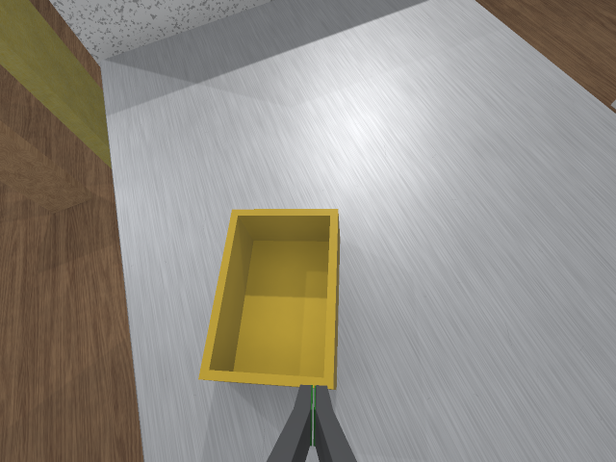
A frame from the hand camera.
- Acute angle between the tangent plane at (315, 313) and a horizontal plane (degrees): 0°
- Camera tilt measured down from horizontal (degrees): 62°
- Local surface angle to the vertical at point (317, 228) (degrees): 0°
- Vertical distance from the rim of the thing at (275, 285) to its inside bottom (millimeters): 52 mm
